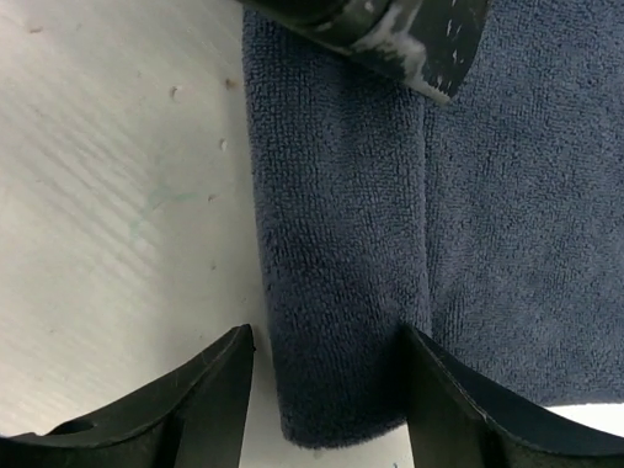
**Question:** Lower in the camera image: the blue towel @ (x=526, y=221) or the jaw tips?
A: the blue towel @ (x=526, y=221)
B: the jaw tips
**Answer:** B: the jaw tips

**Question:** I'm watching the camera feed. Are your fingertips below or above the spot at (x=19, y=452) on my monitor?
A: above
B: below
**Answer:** A: above

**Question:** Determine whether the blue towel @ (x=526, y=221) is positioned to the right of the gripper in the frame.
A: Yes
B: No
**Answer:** A: Yes

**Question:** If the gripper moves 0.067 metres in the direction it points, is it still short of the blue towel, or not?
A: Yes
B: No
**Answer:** B: No

